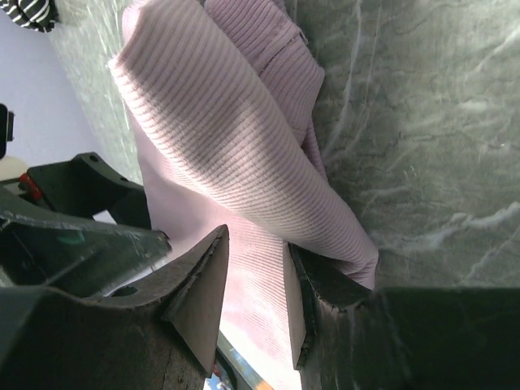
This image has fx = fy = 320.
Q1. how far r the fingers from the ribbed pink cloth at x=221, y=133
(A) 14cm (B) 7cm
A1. B

